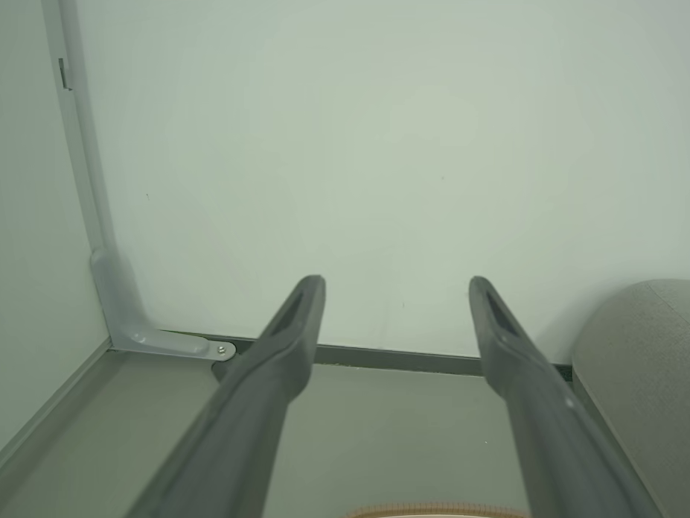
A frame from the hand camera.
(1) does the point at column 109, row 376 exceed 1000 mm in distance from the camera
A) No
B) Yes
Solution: A
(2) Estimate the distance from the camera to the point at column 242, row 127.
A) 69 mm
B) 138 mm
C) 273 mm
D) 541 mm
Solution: D
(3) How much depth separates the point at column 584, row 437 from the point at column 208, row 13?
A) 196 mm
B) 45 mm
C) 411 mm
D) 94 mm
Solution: C
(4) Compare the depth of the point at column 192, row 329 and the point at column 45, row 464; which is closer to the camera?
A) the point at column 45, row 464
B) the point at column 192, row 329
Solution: A
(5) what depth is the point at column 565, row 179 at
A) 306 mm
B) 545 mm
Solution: B
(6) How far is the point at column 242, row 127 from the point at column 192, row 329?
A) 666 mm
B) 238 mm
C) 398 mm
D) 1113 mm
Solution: C
